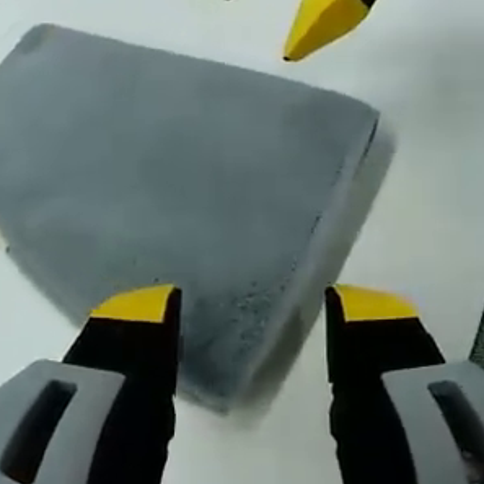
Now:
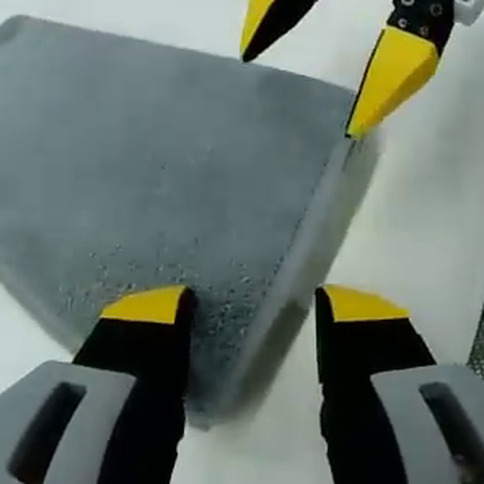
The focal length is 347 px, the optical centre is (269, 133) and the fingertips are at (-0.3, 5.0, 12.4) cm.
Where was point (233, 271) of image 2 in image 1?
[250, 269]
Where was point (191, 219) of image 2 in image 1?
[211, 221]
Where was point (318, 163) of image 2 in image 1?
[332, 170]
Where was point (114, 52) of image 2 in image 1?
[137, 62]
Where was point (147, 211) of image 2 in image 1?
[174, 213]
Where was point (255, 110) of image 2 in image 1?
[271, 119]
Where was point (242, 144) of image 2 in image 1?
[259, 151]
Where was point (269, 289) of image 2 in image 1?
[287, 285]
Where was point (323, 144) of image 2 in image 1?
[337, 152]
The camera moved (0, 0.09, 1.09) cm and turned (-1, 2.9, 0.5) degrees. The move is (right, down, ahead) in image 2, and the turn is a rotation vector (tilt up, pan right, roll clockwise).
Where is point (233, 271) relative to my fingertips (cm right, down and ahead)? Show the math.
In image 1: (250, 269)
Lens distortion: small
Without the rotation = (250, 269) rotated by (1, -2.9, -0.5) degrees = (234, 263)
Disparity in y = 263 - 271 = -8 px, too small to triangulate
Estimated depth ≈ 13.3 cm
Right of the camera ≈ -1.5 cm
Down from the camera ≈ 5.6 cm
Offset = (right, down, depth) - fingertips = (-1.5, 5.6, 13.3) - (-0.3, 5.0, 12.4) = (-1.2, 0.6, 0.9) cm
Between the fingers? maybe
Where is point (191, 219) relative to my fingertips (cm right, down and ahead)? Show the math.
In image 1: (211, 221)
Lens distortion: small
Without the rotation = (211, 221) rotated by (1, -2.9, -0.5) degrees = (194, 216)
Disparity in x = 194 - 191 = 3 px, too small to triangulate
Estimated depth ≈ 14.9 cm
Right of the camera ≈ -3.5 cm
Down from the camera ≈ 3.8 cm
Offset = (right, down, depth) - fingertips = (-3.5, 3.8, 14.9) - (-0.3, 5.0, 12.4) = (-3.2, -1.2, 2.5) cm
Between the fingers? no
